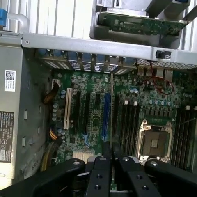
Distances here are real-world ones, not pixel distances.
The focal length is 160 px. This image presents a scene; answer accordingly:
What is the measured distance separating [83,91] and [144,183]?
0.283 metres

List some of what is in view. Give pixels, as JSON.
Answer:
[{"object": "ram", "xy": [111, 107]}]

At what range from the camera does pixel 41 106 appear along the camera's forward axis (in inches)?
11.90

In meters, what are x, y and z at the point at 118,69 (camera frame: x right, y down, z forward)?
(0.035, -0.048, 0.276)

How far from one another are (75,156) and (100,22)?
28.1cm

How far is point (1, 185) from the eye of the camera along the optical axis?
0.203 meters

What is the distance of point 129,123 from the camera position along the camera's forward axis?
1.164 feet

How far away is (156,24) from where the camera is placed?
0.991 feet

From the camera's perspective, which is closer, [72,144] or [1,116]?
[1,116]

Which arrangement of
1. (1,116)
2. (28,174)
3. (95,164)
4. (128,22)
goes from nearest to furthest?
1. (95,164)
2. (1,116)
3. (28,174)
4. (128,22)

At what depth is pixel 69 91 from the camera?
33.6 centimetres

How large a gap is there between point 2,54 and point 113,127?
0.812 ft

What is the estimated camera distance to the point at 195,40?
1.246ft

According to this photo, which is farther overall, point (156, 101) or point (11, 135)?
point (156, 101)

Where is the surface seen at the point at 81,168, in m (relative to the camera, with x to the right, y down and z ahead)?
(-0.010, 0.042, 0.098)

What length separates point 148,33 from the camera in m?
0.343

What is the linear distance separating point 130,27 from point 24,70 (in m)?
0.230

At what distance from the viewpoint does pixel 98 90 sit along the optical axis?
0.351m
